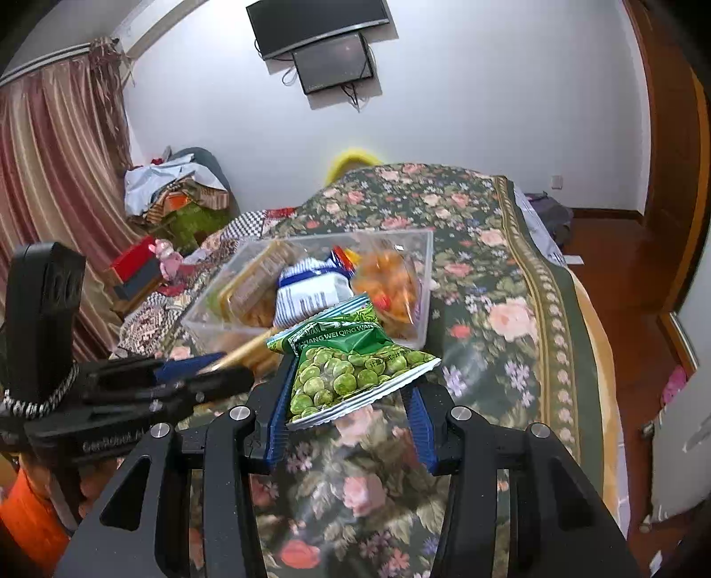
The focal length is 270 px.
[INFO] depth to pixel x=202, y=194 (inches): 57.9
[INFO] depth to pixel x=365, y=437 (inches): 8.1
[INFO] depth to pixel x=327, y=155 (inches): 57.9
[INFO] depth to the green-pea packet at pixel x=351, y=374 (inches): 3.7
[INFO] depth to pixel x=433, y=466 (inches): 2.4
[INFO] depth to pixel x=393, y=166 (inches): 29.2
